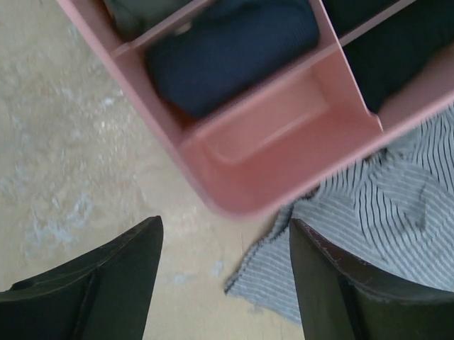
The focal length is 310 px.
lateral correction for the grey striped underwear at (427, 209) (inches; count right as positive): 8.0
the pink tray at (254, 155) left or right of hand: right
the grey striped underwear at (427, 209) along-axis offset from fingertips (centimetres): 10.2
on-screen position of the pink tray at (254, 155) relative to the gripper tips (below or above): above
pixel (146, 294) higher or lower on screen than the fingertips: lower
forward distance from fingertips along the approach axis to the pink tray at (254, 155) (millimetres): 108
